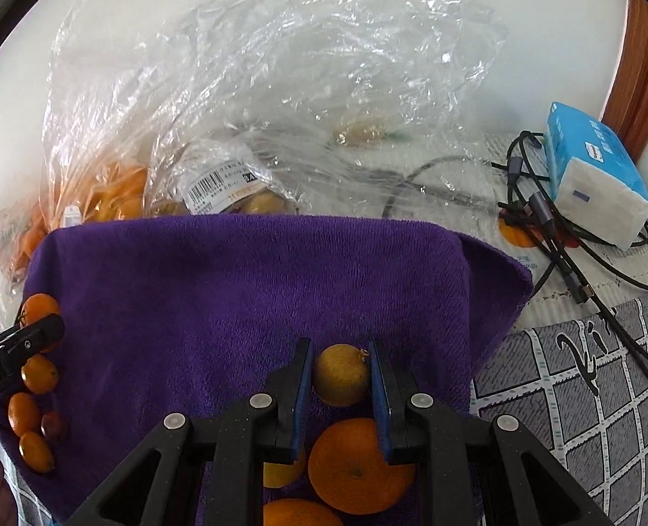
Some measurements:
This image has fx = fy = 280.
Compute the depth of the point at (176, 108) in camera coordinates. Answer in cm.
18.8 centimeters
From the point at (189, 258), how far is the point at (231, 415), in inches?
4.5 inches
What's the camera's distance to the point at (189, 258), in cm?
15.8 centimeters
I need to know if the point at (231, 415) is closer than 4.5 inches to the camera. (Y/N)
Y
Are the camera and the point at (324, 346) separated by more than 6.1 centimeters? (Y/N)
Y
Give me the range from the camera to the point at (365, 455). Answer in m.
0.079 meters
